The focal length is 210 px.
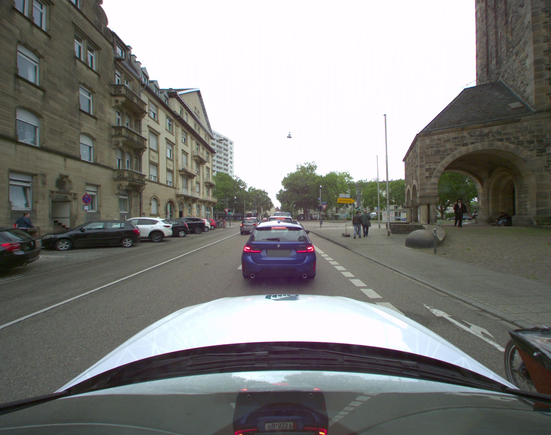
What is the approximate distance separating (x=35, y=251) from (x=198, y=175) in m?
32.3

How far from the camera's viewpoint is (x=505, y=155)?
12537mm

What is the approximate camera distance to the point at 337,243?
11.9m

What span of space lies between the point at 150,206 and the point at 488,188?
104ft

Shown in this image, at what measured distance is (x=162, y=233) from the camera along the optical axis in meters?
14.0

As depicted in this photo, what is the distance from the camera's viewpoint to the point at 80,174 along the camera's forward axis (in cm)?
1482

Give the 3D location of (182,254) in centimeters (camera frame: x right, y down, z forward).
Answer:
(-420, 165, 891)

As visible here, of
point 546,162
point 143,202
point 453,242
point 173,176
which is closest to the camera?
point 453,242

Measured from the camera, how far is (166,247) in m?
11.6

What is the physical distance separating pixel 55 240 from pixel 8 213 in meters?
3.89

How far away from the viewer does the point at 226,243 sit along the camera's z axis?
1248 cm

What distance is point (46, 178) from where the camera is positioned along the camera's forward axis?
41.4 feet

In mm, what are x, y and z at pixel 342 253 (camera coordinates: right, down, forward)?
(2663, 1543, 8653)

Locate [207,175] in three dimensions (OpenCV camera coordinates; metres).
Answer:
(-14.73, -8.27, 42.34)

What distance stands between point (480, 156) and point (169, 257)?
2015 cm

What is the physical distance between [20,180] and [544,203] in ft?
96.1

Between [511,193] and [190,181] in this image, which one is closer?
[511,193]

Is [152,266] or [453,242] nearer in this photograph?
[152,266]

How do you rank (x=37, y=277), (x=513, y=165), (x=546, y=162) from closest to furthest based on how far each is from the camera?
1. (x=37, y=277)
2. (x=546, y=162)
3. (x=513, y=165)

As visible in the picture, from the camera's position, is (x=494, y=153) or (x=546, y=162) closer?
(x=546, y=162)

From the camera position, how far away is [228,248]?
34.3ft

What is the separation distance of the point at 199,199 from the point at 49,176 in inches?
869

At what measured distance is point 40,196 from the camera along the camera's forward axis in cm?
1229
